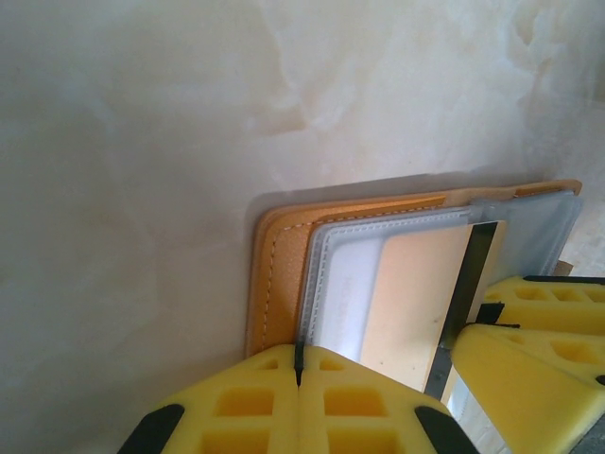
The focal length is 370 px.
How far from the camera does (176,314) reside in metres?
0.073

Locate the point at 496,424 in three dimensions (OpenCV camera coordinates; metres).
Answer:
(0.059, 0.057, 0.109)

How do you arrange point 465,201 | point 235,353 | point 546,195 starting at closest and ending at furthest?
point 235,353 < point 465,201 < point 546,195

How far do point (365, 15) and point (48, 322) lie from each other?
8.0 cm

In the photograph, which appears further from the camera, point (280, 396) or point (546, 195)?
point (546, 195)

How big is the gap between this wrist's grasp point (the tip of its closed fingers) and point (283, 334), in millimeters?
12

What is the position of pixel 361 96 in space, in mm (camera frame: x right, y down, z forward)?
(14, -29, 80)

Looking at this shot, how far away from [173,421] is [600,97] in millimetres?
203

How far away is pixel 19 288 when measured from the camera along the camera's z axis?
0.180 ft

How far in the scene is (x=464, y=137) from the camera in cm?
11.0

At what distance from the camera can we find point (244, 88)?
2.53 inches

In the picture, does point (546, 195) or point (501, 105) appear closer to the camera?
point (501, 105)

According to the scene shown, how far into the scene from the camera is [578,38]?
0.128m

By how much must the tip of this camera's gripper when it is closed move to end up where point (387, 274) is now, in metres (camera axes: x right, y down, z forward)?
(0.023, -0.023, 0.003)

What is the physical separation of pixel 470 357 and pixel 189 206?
3.98 inches

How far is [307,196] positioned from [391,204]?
24 mm

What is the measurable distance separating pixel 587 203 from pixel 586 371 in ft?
0.488

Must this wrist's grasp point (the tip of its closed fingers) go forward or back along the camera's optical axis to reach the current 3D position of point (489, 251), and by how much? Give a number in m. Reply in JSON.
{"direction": "forward", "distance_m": 0.022}

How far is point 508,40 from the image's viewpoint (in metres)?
0.104

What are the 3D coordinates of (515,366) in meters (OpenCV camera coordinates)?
(0.063, 0.039, 0.105)

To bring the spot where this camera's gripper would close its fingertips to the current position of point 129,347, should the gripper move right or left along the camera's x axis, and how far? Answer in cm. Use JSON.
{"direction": "left", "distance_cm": 3.2}

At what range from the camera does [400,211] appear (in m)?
0.095

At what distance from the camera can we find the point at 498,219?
0.116m

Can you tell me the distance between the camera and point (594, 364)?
0.328 feet

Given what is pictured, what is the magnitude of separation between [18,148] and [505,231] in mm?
132

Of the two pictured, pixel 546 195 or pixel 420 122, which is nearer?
pixel 420 122

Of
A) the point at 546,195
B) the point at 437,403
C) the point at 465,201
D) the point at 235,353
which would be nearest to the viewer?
the point at 437,403
